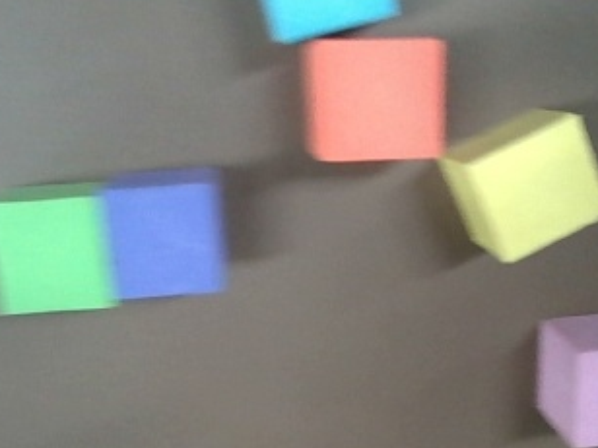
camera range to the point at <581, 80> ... 45.5 cm.
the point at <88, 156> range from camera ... 44.4 cm.
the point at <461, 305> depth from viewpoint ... 47.8 cm.
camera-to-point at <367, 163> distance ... 45.6 cm.
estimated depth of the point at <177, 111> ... 44.3 cm.
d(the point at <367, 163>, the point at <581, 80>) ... 13.6 cm.
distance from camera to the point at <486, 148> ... 41.6 cm.
